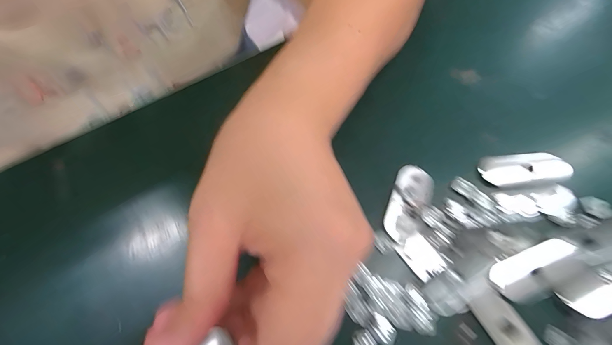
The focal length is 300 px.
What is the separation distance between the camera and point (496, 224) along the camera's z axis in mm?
181

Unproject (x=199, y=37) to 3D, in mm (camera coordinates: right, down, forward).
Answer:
(-75, -95, 214)

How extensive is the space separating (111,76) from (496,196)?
267 millimetres

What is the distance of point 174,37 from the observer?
20.2 cm

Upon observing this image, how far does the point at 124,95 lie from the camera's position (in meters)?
0.23

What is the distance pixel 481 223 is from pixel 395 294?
0.07 meters

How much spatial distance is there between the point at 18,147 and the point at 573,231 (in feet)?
1.19

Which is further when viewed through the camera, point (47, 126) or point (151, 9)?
point (47, 126)

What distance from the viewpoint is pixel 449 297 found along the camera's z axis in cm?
16.8

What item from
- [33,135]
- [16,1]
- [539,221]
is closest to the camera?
[16,1]

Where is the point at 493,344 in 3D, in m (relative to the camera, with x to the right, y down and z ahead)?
(0.099, 0.091, 0.160)

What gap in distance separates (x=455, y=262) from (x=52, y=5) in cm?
26.1

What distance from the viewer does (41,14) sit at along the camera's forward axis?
0.16m

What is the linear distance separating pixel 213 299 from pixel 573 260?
19.2 cm

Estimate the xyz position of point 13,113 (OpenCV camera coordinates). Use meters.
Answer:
(-0.187, -0.038, 0.193)

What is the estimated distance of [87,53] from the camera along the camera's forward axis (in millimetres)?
192

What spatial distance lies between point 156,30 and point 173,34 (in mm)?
10

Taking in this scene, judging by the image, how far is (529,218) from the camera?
0.18 meters

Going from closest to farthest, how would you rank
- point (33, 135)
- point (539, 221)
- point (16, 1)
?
point (16, 1) < point (539, 221) < point (33, 135)

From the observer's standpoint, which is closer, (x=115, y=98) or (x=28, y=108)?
(x=28, y=108)

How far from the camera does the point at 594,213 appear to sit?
0.18m

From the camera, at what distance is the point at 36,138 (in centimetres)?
21.5

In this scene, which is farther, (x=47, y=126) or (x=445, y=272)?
(x=47, y=126)
